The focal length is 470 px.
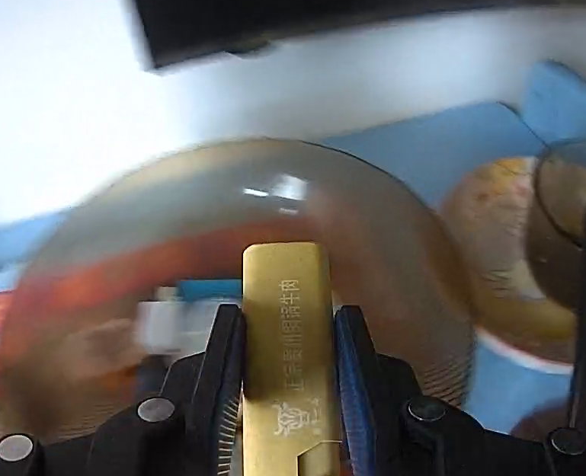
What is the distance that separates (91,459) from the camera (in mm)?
66

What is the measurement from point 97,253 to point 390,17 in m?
0.250

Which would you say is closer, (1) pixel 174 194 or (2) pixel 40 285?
(2) pixel 40 285

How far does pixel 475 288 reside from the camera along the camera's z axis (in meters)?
0.300

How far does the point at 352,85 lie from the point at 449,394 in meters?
0.296

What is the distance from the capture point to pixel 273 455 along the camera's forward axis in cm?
10.3

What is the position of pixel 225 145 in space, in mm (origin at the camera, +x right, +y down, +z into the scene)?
(-46, -63, 318)

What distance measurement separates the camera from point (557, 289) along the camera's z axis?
0.849 ft

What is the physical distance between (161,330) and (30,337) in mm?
86

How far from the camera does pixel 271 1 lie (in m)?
0.235

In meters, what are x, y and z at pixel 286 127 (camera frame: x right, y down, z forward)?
(-0.006, -0.100, 0.419)

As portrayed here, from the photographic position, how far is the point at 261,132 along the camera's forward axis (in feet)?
1.370

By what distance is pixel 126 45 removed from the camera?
32.7cm

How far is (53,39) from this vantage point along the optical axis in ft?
1.003

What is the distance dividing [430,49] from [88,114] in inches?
12.06

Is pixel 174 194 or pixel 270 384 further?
pixel 174 194

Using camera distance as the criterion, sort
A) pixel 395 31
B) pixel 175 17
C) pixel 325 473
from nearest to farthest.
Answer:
pixel 325 473
pixel 175 17
pixel 395 31

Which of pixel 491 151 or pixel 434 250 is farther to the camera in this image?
pixel 491 151

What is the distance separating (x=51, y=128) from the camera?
0.360 meters

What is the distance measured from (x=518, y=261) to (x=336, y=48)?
225mm

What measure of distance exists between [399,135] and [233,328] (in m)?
0.358

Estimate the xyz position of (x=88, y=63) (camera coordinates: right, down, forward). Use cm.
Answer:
(-16.3, -13.6, 32.9)

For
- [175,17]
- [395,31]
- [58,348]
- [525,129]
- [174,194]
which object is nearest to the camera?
[175,17]
